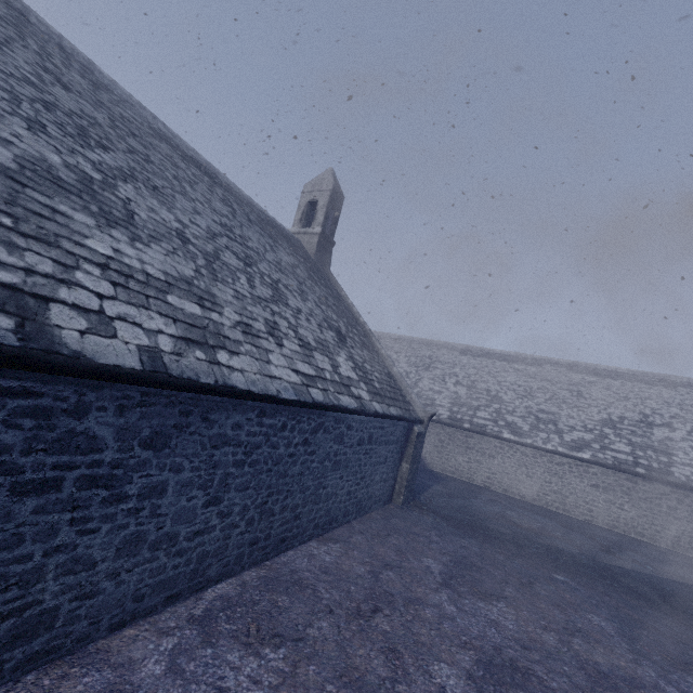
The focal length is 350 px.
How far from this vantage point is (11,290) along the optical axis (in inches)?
113

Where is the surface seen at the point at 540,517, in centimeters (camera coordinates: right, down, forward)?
(850, 746, 1515)

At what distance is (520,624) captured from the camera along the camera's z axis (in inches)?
240

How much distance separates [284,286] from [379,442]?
5.05m

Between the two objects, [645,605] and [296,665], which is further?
[645,605]

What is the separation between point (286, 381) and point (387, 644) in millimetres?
3969

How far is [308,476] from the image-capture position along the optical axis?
22.3 feet

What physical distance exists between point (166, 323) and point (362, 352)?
788 centimetres

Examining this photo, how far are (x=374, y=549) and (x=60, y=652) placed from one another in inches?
222

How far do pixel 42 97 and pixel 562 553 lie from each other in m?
16.1

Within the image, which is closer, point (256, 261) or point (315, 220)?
point (256, 261)

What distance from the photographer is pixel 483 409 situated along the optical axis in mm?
21000

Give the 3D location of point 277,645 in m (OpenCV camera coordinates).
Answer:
(-0.84, 3.65, 4.22)

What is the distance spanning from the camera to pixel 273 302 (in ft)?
25.3

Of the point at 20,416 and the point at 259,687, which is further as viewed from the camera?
the point at 259,687

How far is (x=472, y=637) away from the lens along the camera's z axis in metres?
5.37

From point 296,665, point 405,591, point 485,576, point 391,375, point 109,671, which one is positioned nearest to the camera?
point 109,671

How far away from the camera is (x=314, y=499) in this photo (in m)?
7.15

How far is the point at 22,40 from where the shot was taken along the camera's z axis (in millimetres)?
6078

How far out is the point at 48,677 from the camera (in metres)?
3.17

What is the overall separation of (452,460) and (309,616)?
661 inches

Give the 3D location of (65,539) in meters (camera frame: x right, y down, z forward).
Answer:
(-2.64, 1.82, 3.26)

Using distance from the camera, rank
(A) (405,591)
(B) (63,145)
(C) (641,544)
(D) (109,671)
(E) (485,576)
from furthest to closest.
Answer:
(C) (641,544), (E) (485,576), (A) (405,591), (B) (63,145), (D) (109,671)
